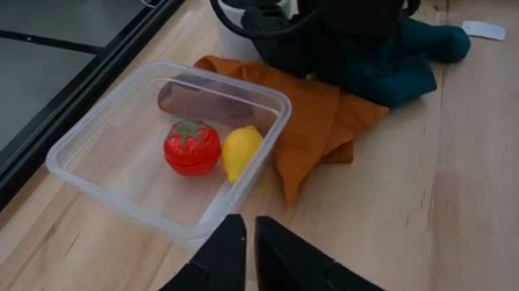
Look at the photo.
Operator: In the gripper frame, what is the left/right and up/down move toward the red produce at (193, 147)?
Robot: 1.2 inches to the left, then 1.6 inches down.
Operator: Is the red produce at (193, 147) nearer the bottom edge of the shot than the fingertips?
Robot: No.
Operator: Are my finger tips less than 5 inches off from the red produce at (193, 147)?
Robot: No.
